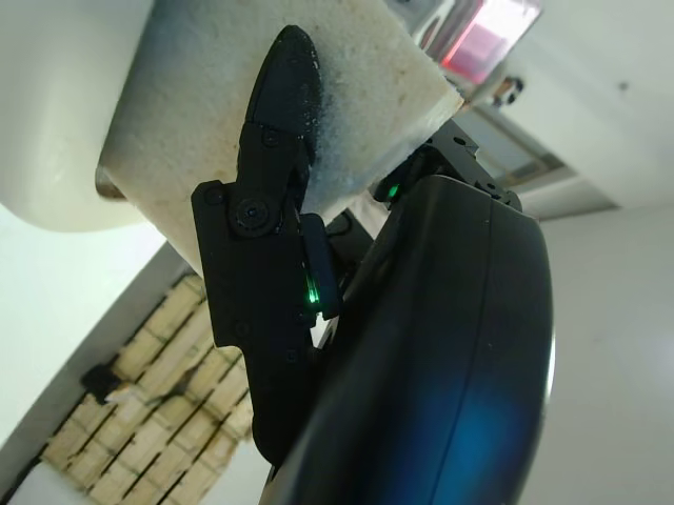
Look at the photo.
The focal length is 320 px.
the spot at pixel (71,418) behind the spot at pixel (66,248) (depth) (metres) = 2.33
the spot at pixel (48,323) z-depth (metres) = 0.43
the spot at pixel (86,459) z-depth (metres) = 2.62
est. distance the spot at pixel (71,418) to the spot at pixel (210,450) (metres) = 1.25
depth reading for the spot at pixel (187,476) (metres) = 2.57
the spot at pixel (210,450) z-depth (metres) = 2.65
